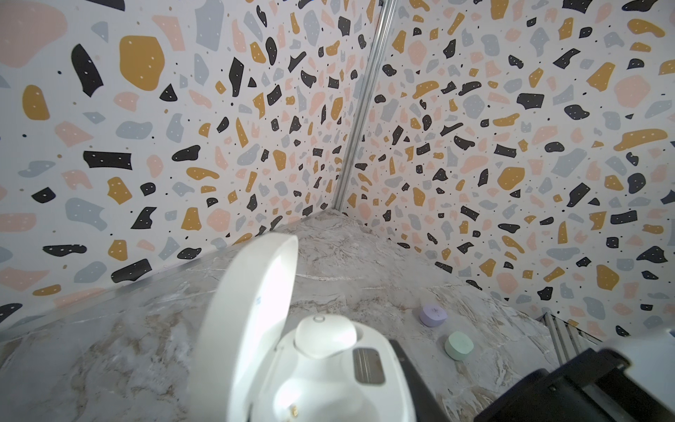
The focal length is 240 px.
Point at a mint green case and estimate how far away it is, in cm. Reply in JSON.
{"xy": [459, 345], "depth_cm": 45.3}
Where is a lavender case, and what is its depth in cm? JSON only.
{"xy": [432, 315], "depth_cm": 50.4}
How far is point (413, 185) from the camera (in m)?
0.804
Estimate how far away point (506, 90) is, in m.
0.632
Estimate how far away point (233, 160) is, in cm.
50.8
